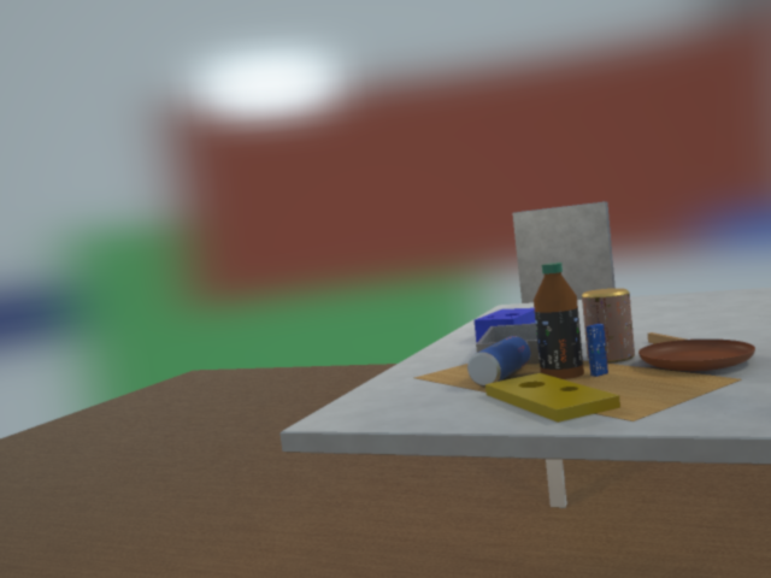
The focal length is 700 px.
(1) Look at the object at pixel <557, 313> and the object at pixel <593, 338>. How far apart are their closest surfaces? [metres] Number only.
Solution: 0.013
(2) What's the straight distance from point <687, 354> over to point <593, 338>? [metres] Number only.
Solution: 0.174
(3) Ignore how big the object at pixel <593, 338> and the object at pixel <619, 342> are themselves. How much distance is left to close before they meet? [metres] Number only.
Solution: 0.064
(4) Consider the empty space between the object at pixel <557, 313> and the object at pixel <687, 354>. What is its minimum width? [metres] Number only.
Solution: 0.083
